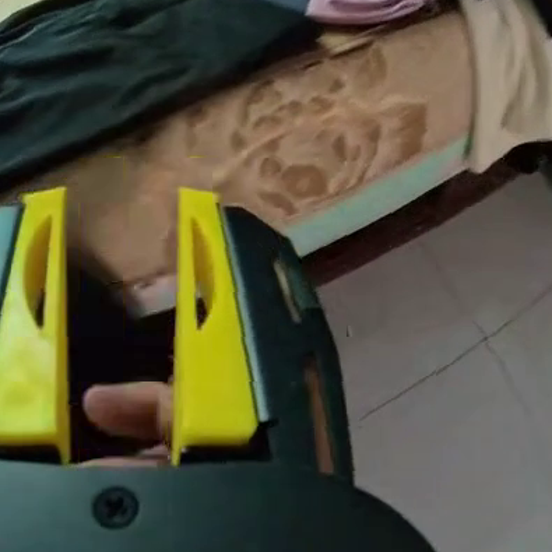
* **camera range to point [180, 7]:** 39.7 cm
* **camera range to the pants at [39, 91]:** 33.6 cm
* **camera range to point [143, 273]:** 39.7 cm
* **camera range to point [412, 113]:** 41.2 cm
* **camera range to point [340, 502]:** 5.7 cm
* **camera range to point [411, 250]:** 88.3 cm
